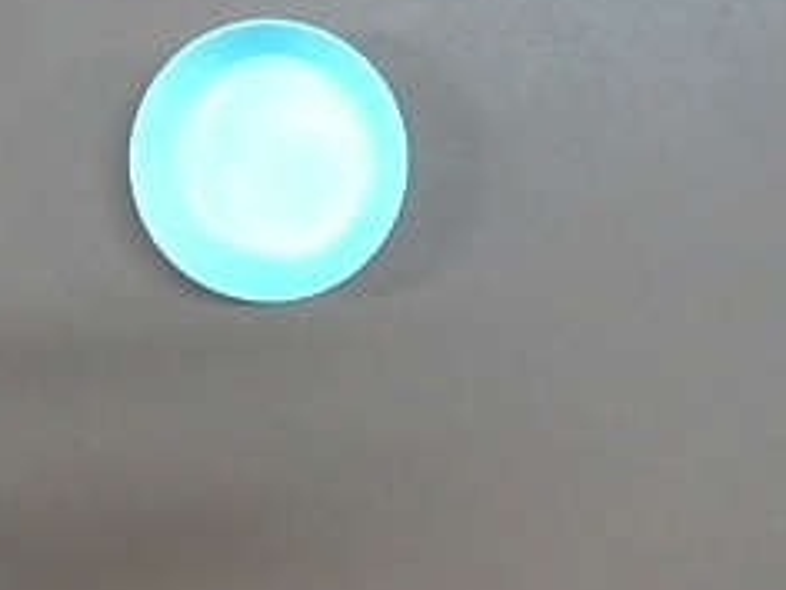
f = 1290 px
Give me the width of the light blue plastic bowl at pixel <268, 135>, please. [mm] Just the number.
123
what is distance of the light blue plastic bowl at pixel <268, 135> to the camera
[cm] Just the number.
58.5
